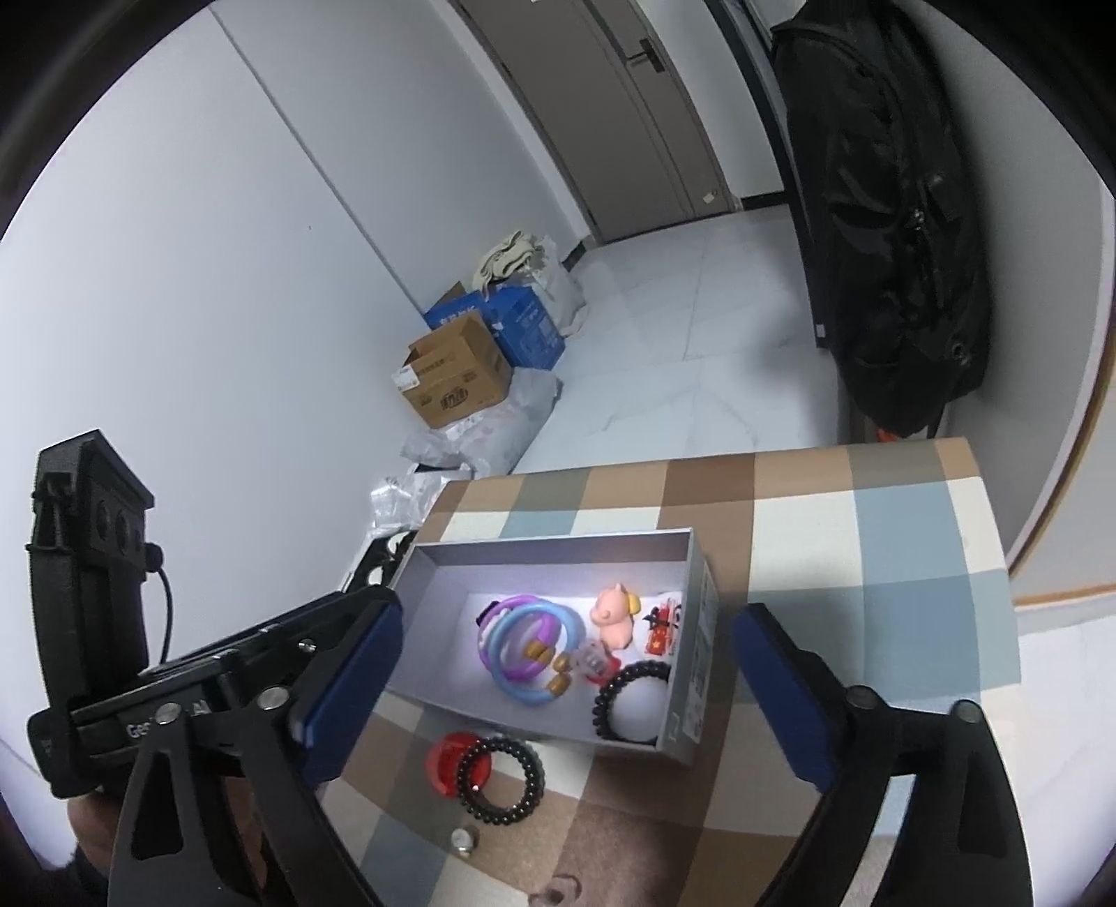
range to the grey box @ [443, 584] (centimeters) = 29
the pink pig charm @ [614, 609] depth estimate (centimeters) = 23
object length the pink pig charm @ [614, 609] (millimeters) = 35
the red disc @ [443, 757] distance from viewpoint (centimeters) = 21
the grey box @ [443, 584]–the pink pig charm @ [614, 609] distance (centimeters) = 13
